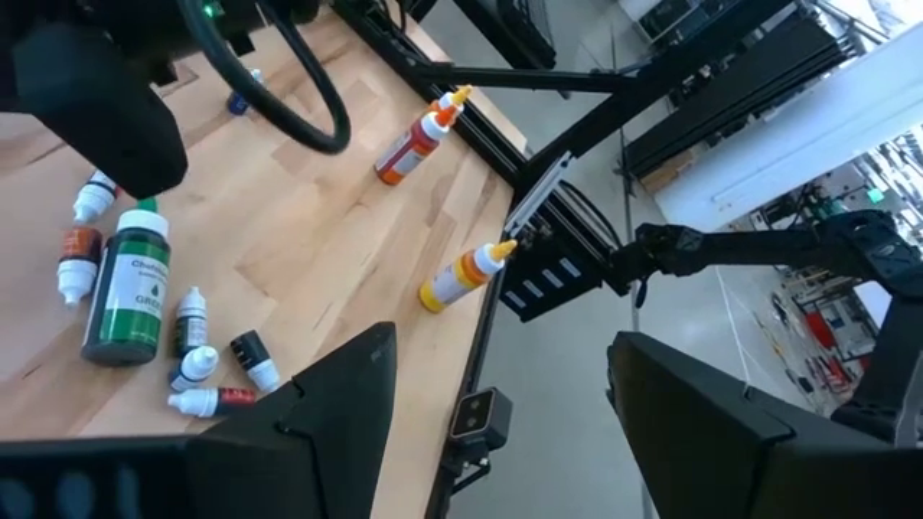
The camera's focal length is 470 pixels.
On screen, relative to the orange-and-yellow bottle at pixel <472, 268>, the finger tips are lower.
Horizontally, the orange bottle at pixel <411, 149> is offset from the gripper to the left.
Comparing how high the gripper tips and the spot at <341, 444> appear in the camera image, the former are higher.
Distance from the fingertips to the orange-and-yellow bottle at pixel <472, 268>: 32.9 centimetres.
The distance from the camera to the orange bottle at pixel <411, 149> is 48.9 centimetres.
